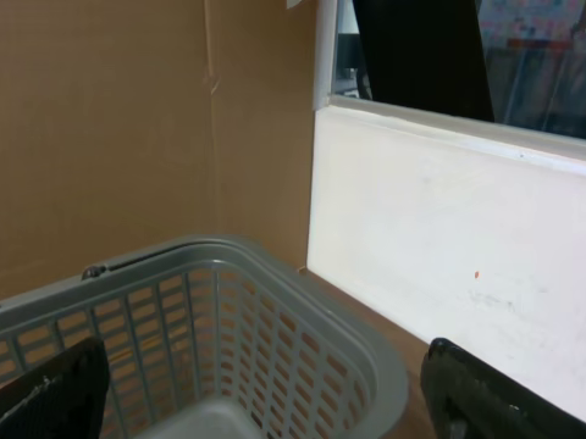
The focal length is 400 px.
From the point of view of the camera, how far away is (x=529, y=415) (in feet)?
0.208

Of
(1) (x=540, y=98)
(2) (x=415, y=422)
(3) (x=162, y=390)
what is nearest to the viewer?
(3) (x=162, y=390)

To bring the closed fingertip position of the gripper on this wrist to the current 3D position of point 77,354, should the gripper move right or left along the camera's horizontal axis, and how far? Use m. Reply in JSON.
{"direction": "left", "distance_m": 0.038}

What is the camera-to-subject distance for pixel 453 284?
644 mm

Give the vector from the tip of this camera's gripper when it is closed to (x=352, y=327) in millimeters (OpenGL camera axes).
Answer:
(57, -56, -240)

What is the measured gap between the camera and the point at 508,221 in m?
0.559

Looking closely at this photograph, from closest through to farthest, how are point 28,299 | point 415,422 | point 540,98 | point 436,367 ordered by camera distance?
point 436,367 < point 28,299 < point 540,98 < point 415,422

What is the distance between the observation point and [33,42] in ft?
1.341

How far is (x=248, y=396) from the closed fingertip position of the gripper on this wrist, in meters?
0.452

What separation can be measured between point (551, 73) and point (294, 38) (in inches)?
14.40

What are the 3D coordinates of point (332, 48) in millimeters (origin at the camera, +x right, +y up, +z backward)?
(68, 302, -705)

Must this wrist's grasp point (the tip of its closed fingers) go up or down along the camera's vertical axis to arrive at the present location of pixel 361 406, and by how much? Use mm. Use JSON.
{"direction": "down", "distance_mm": 113}

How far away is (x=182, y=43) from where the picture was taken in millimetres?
526

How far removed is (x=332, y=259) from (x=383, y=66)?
379mm

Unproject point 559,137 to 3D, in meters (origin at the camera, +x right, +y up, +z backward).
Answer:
(0.332, 0.103, -0.518)

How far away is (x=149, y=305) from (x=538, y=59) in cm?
56.0

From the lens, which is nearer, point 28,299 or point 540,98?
point 28,299

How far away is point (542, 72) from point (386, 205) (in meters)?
0.284

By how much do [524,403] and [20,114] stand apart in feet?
1.700

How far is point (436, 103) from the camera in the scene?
2.035ft

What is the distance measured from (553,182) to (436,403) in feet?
1.690

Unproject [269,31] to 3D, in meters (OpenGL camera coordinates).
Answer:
(-0.038, 0.293, -0.614)

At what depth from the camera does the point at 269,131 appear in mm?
685

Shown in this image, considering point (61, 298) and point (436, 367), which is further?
point (61, 298)

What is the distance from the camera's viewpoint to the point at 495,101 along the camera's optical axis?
0.563 m

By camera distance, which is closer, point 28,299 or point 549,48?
point 28,299

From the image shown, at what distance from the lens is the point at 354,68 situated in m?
0.704
